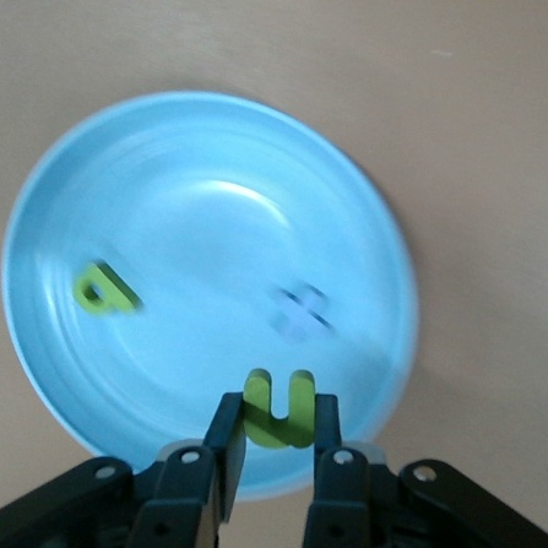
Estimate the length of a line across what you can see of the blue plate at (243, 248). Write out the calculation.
Actual span ≈ 19.6 cm
Edges: (3, 300), (405, 248)
Apparent span = √((405 - 3)² + (300 - 248)²) = 405 px
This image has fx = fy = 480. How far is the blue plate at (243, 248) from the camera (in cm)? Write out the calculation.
Depth = focal length × actual span / apparent span = 480 × 19.6 / 405 = 23.2 cm
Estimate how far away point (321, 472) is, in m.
0.113
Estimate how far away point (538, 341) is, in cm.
23.7
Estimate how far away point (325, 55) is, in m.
0.218
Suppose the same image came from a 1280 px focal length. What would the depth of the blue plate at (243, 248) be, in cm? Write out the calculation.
Depth = focal length × actual span / apparent span = 1280 × 19.6 / 405 = 61.9 cm
